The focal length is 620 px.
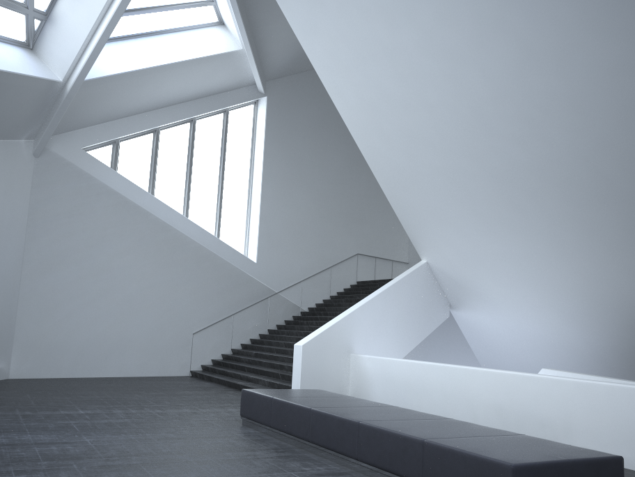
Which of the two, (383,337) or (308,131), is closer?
(383,337)

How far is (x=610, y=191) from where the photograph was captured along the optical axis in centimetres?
989

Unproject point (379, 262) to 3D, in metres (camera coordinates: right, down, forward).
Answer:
(2.57, 0.99, 25.54)

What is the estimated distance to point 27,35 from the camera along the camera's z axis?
1366 centimetres

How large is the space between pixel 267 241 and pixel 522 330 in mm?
8884

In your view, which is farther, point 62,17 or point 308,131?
point 308,131

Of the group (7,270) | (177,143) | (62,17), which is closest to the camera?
(62,17)

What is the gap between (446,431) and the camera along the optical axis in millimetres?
6810

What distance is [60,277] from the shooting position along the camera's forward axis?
15981 millimetres

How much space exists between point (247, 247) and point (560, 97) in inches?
537

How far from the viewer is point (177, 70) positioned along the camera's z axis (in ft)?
56.5

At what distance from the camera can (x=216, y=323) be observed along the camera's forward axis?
19.4 meters

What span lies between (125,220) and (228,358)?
17.3 ft

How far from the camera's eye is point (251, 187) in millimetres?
21474

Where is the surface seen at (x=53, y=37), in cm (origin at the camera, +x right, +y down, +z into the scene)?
(-594, -453, 1384)

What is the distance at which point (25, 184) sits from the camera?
1529cm

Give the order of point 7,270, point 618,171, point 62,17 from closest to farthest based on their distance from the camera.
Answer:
1. point 618,171
2. point 62,17
3. point 7,270

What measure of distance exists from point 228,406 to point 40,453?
5.28 metres

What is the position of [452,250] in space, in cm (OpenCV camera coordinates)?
(346, 30, 1587)

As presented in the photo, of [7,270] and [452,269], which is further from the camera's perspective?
[452,269]

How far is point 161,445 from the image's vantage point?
26.0 feet

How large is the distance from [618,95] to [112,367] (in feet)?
45.8

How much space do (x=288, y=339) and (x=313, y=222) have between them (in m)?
5.54
